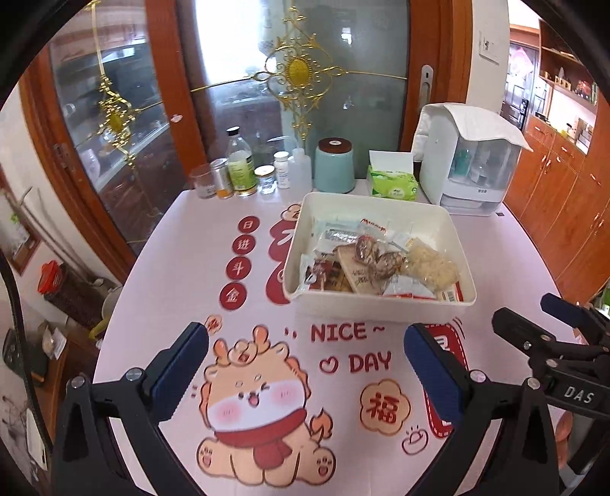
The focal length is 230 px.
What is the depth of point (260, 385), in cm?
31.6
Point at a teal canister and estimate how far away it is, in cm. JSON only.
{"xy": [333, 166], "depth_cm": 55.0}
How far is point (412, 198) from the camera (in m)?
0.568
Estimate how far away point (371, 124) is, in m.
0.571
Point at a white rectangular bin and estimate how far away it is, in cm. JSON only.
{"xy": [429, 223], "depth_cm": 46.9}
